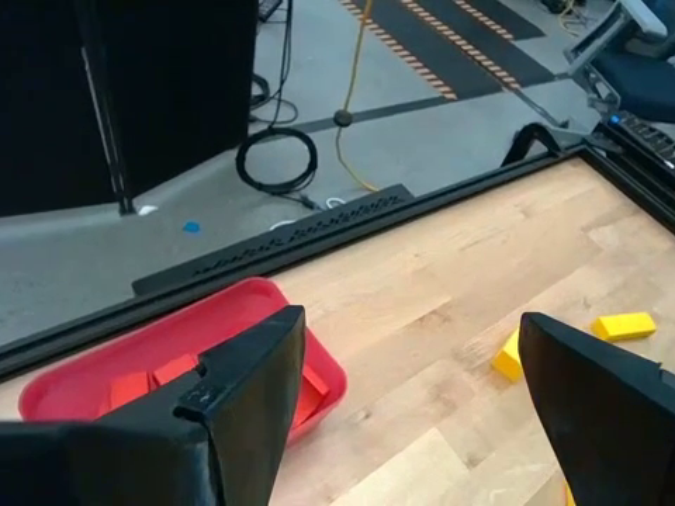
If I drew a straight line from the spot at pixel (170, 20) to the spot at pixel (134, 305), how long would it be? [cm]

111.0 cm

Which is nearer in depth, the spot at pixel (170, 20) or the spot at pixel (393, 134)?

the spot at pixel (170, 20)

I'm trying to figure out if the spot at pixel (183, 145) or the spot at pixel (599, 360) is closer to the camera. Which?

the spot at pixel (599, 360)

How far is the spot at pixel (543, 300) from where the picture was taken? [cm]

52.2 cm

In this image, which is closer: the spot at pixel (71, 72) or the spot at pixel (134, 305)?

the spot at pixel (134, 305)

